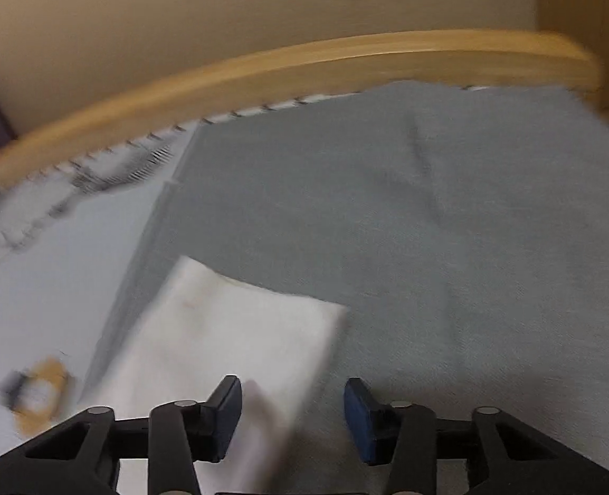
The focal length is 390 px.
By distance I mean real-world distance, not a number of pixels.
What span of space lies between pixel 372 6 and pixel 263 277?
0.699 meters

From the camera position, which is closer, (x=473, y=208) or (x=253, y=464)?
(x=253, y=464)

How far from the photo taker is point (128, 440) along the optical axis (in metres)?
0.081

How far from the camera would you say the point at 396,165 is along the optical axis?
0.268m

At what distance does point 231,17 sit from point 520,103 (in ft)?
2.049

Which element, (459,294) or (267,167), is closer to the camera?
(459,294)

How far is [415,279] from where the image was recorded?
0.648 ft

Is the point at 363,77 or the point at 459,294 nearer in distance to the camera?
the point at 459,294

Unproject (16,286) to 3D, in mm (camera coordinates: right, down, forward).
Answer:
(-270, 28, 298)

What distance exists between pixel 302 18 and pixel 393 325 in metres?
0.728

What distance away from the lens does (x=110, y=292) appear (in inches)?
9.92

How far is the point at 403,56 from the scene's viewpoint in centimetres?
33.5

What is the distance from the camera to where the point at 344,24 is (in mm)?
710

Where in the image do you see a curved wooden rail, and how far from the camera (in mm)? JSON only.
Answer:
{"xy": [296, 72], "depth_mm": 361}

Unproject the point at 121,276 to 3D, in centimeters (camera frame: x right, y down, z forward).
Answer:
(-13.0, 1.8, 26.0)

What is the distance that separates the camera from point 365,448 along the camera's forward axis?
3.61 inches

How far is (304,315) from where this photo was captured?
19.6 cm

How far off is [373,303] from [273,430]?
79mm
